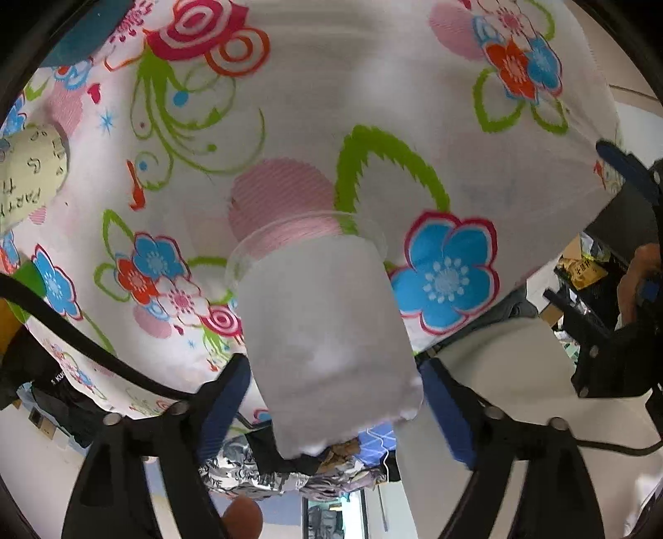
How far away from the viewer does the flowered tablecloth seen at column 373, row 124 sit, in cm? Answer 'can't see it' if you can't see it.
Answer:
9.8 centimeters.
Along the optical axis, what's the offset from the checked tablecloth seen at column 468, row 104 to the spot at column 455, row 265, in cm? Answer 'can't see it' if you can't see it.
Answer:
can't see it
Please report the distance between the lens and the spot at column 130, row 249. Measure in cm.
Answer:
12.5 centimeters.
